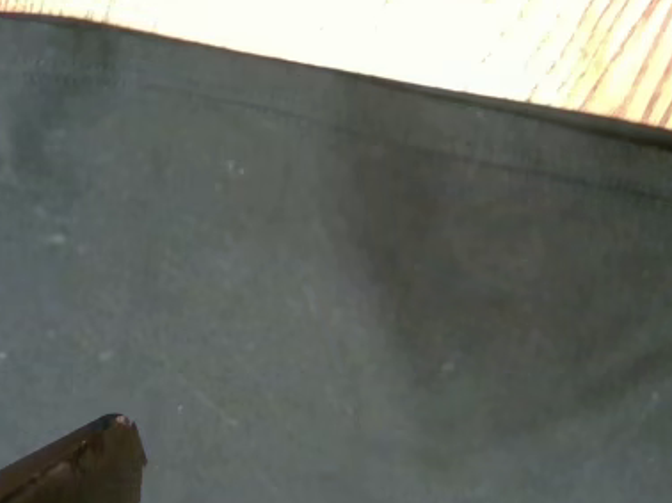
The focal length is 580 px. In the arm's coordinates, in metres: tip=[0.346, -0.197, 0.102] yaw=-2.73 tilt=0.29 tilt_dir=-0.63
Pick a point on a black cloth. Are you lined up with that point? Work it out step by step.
Black cloth: pixel (411, 297)
Going straight down, the gripper lands at: (458, 281)
Error right in the picture ≈ -0.017 m
Error up in the picture ≈ -0.007 m
Picture right, in the arm's axes = (cos(yaw), sin(yaw)) = (cos(-2.73), sin(-2.73)) = (-0.916, -0.400)
Picture up, in the arm's axes = (-sin(yaw), cos(yaw)) = (0.400, -0.916)
Move = error right · picture right + error up · picture up = -0.017 · (-0.916, -0.400) + (-0.007) · (0.400, -0.916) = (0.013, 0.013) m
New position = tip + move = (0.346, -0.197) + (0.013, 0.013) = (0.359, -0.184) m
Length of the move = √(0.013² + 0.013²) = 0.018 m
Lined up (within 0.02 m)? 0.018 < 0.02, so yes
